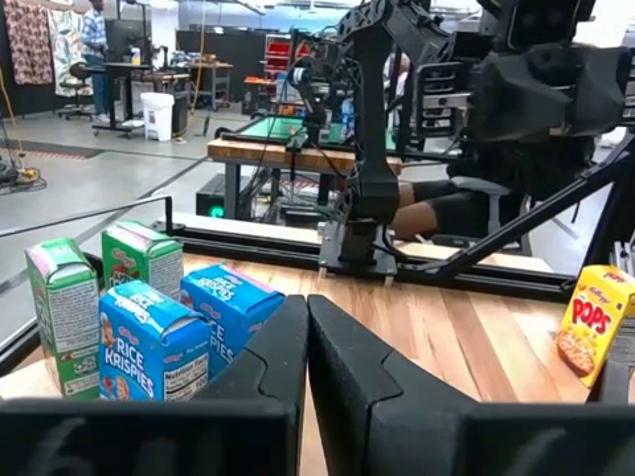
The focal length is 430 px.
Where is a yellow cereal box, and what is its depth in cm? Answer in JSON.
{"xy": [614, 311], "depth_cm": 45.0}
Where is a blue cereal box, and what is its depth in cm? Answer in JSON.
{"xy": [155, 332], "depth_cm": 25.3}
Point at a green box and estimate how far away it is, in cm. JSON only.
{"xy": [140, 251], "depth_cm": 36.8}
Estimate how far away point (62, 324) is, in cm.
31.6
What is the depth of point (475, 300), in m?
0.652
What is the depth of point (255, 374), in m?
0.065
